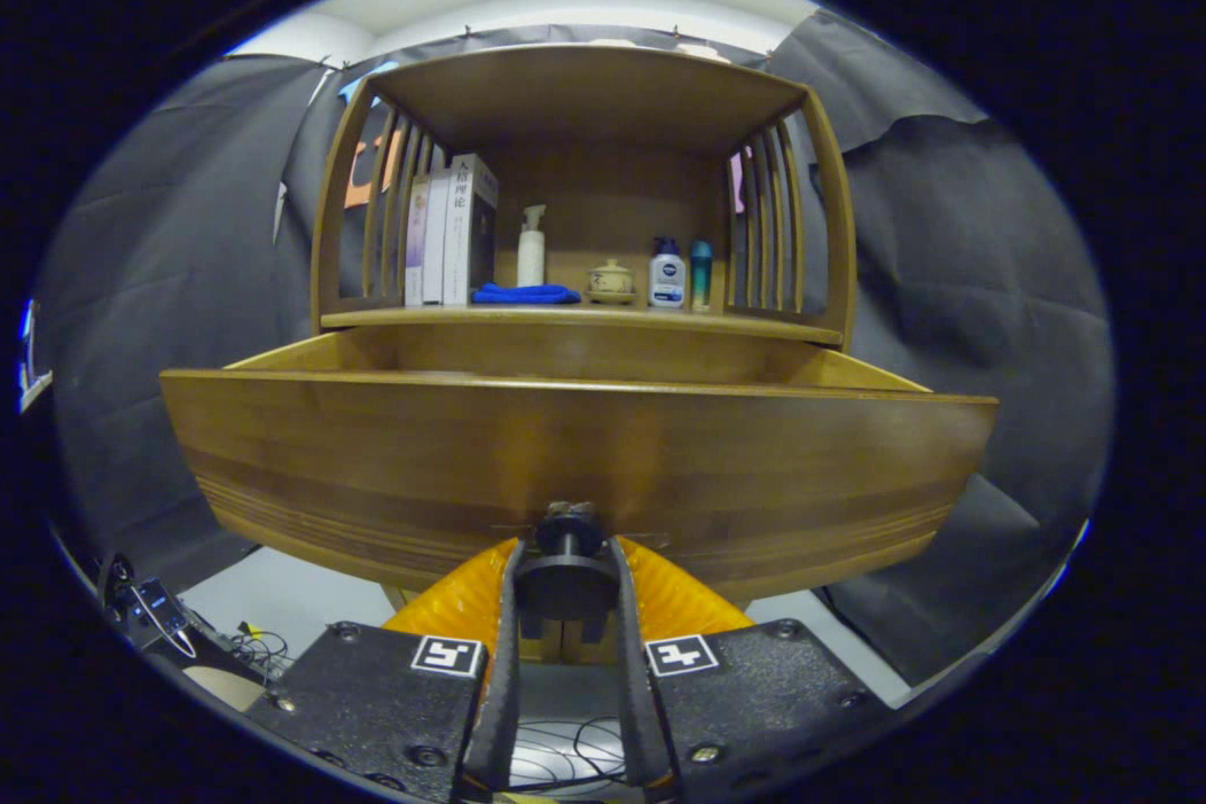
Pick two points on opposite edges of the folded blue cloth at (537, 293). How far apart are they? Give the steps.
True size ~ 15.0 cm
Endpoints: (474, 293), (578, 293)
Size in the image = 578 - 474 = 104 px
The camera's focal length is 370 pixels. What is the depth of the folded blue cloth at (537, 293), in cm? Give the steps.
Distance = focal length * true size / size in the image = 370 * 15.0 / 104 = 53.4 cm
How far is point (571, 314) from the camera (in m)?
0.30
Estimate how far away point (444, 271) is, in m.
0.47
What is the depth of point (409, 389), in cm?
12.6
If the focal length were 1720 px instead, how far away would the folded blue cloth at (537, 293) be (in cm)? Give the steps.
Distance = focal length * true size / size in the image = 1720 * 15.0 / 104 = 248.1 cm
